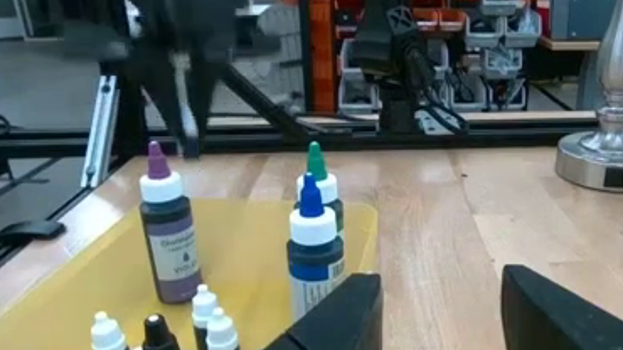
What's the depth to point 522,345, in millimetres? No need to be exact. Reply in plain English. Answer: The depth is 87 mm.
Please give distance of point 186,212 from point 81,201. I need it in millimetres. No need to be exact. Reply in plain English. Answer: About 281 mm apart.
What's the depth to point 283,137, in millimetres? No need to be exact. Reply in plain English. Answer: It's roughly 758 mm from the lens.
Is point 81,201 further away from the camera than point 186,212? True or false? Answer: true
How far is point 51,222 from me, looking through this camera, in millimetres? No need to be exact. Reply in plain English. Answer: Estimated at 560 mm.
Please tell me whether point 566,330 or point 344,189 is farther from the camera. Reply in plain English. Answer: point 344,189
